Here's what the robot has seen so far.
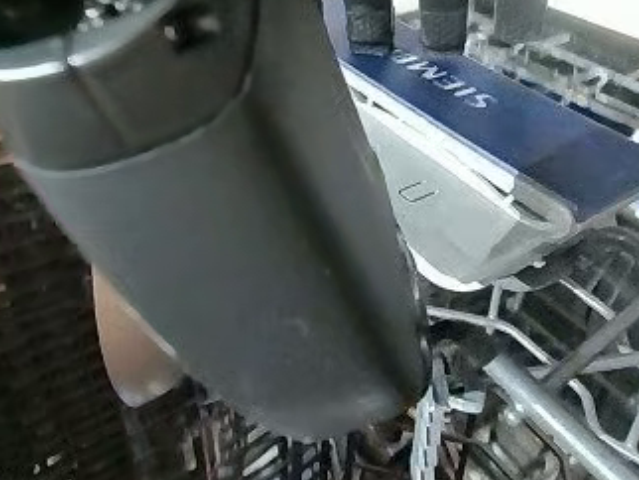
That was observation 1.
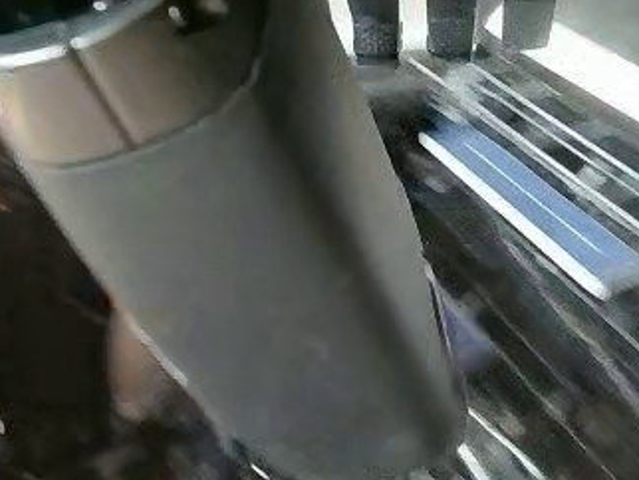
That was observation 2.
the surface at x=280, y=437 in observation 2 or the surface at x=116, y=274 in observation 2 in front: the surface at x=116, y=274 in observation 2
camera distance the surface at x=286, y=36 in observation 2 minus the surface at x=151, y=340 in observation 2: -2.9 centimetres
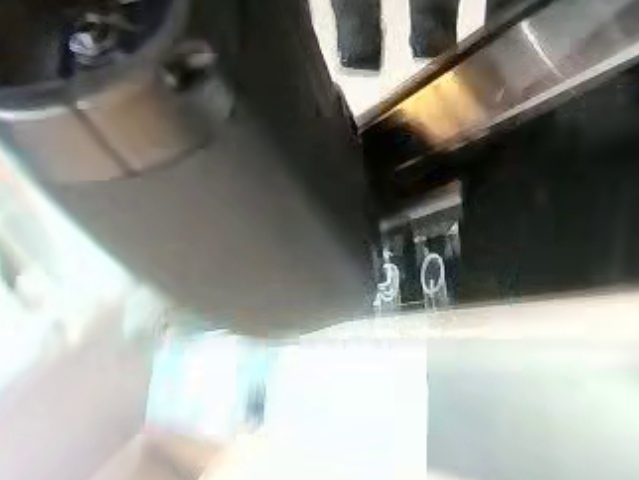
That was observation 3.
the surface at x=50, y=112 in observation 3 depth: 5.5 centimetres
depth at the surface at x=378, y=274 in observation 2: 7.9 centimetres
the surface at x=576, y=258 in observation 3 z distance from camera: 9.1 centimetres
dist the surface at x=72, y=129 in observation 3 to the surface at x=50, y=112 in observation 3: 0.2 centimetres
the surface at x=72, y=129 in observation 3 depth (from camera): 5.6 centimetres
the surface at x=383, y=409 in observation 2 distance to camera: 9.2 centimetres
